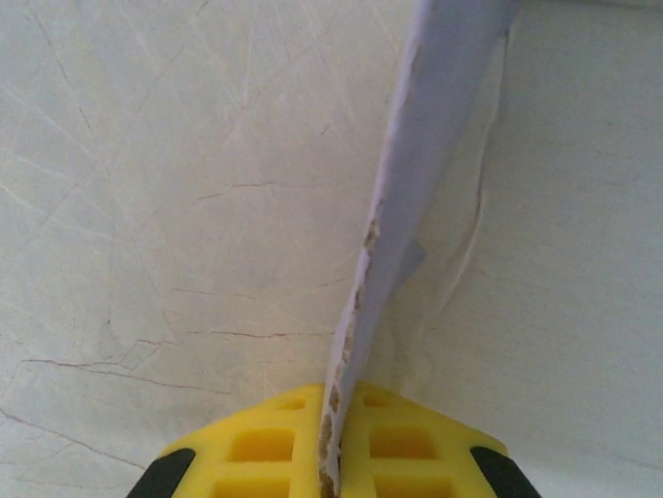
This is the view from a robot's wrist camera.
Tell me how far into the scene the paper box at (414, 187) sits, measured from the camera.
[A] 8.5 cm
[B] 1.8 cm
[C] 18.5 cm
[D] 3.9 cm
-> A
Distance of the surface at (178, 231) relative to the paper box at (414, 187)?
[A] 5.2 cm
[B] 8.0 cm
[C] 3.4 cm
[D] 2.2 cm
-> A
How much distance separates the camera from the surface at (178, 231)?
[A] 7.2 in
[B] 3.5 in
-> B
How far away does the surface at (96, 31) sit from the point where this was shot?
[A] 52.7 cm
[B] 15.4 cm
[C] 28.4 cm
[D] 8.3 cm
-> D
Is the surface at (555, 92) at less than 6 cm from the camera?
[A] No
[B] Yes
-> A
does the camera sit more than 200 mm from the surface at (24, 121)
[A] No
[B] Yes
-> A
